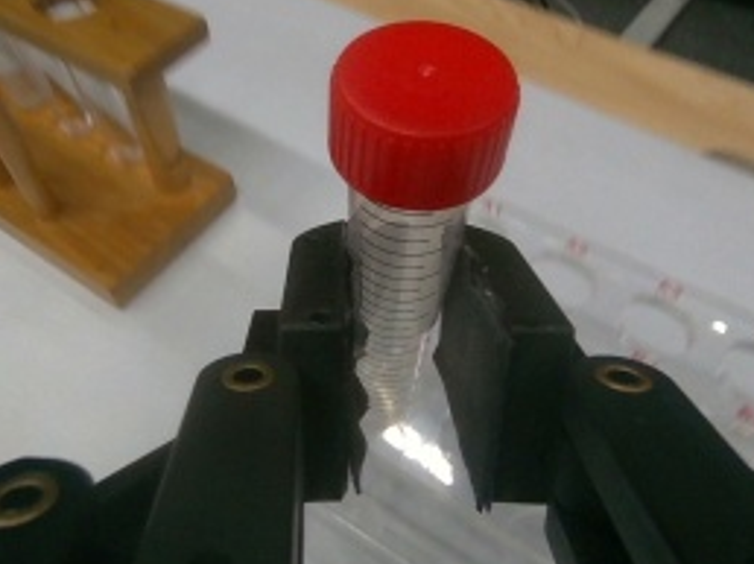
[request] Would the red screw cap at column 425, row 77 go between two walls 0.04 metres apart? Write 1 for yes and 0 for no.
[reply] 1
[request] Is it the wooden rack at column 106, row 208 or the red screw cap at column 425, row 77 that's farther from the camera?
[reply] The wooden rack
